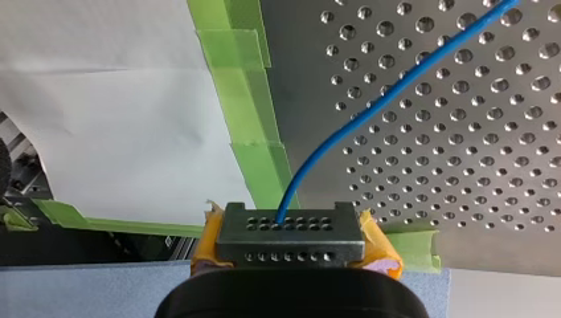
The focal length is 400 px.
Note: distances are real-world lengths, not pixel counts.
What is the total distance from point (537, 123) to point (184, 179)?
278 millimetres

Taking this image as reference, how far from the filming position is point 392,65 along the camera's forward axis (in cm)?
23.3

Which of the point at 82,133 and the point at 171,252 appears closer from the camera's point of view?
the point at 82,133

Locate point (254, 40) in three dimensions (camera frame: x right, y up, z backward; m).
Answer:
(-0.017, 0.078, -0.241)

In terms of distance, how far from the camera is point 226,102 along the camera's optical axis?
0.930ft

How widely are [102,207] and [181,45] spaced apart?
10.52 inches

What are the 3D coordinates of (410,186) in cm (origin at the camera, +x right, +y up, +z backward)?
(9.7, -1.2, -30.1)

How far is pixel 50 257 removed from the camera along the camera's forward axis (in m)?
0.68

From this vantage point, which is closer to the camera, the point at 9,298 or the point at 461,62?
the point at 461,62

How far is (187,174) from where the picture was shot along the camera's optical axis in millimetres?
362

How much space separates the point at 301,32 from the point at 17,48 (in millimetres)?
236

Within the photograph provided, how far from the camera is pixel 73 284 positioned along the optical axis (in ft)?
1.50

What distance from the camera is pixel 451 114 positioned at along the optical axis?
0.25m

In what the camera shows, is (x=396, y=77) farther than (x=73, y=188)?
No

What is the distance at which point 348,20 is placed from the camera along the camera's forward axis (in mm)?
218

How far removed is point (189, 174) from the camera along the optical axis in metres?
0.36

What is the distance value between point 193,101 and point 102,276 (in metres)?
0.27
